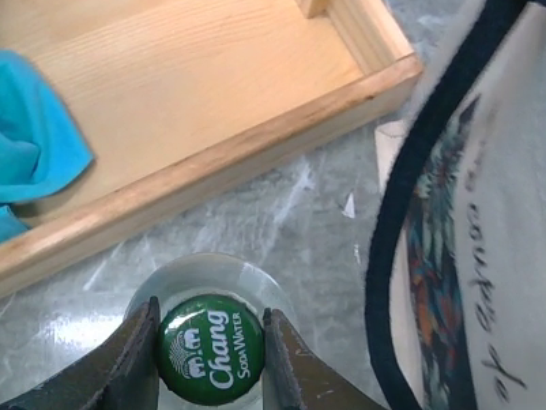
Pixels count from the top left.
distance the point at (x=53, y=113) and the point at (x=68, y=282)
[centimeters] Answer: 11.8
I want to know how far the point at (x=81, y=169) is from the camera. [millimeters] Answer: 363
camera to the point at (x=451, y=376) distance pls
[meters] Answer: 0.250
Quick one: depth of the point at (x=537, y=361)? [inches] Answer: 6.6
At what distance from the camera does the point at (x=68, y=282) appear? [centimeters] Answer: 35.7
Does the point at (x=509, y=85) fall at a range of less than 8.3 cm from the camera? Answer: No.
